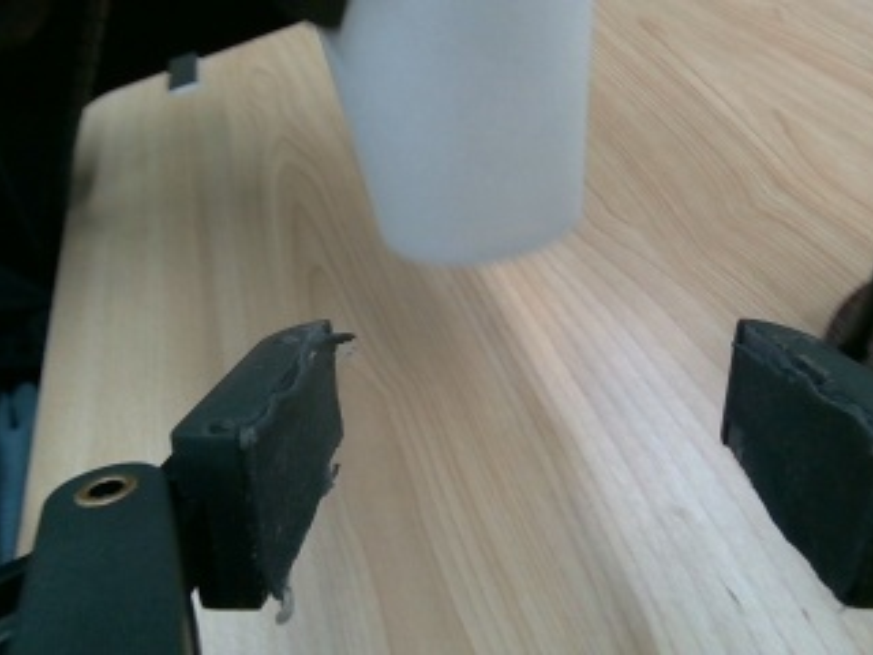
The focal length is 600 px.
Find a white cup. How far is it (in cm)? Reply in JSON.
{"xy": [459, 72], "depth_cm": 12.5}
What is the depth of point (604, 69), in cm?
32.4
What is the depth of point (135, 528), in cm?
6.0
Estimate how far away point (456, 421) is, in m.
0.205
